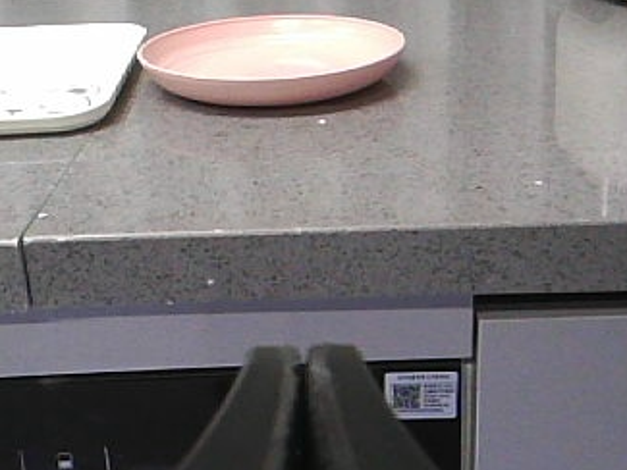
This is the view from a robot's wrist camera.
> Tell me how far into the scene point (465, 262) sits, measured from the camera. Use cm.
Approximately 47.3 cm.
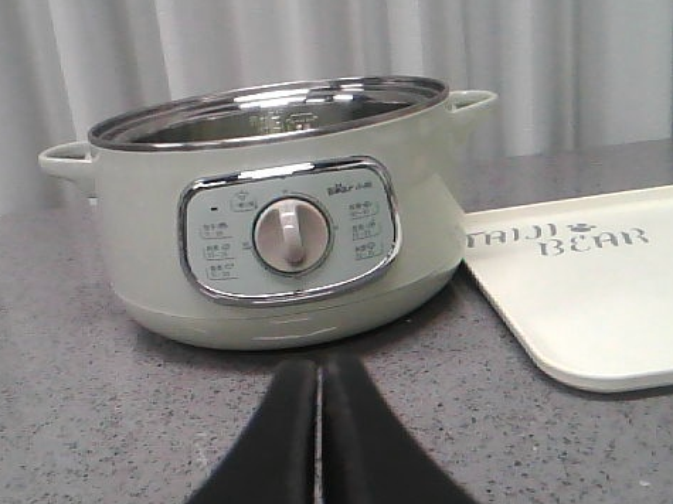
> Tell me how far into the scene point (312, 6) sits, measured from the camera. Use cm.
Approximately 75.9 cm.
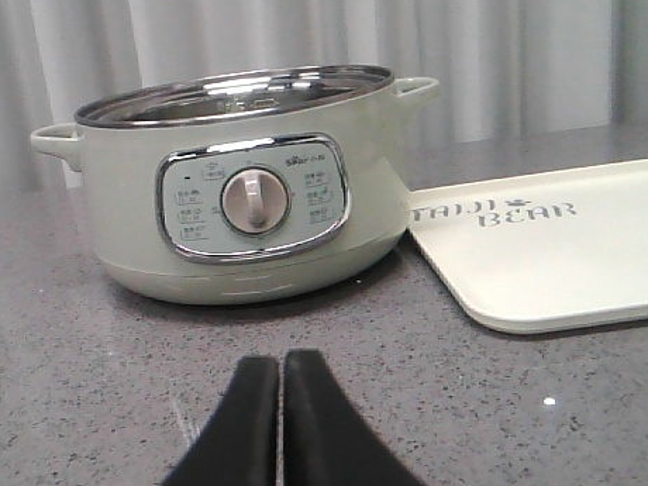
> Tell me how far into the scene point (273, 328) sits, measured from the camera. Use cm.
Approximately 43.5 cm.
